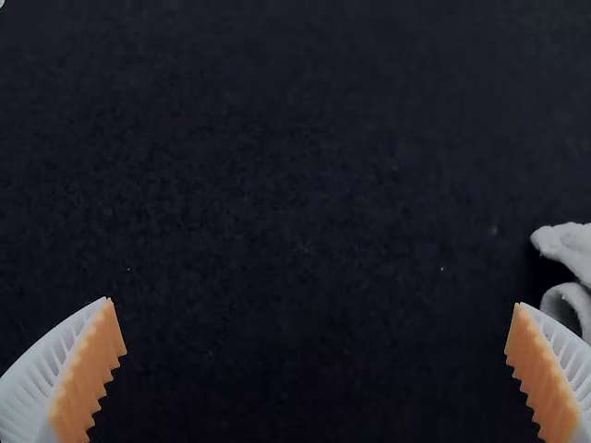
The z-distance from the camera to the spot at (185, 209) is 20.9 centimetres.
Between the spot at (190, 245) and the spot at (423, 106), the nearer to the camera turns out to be the spot at (190, 245).
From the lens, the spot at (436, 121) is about 25.6 centimetres away.
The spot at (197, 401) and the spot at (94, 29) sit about 22.6 centimetres from each other.
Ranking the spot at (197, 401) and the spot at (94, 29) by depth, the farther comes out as the spot at (94, 29).
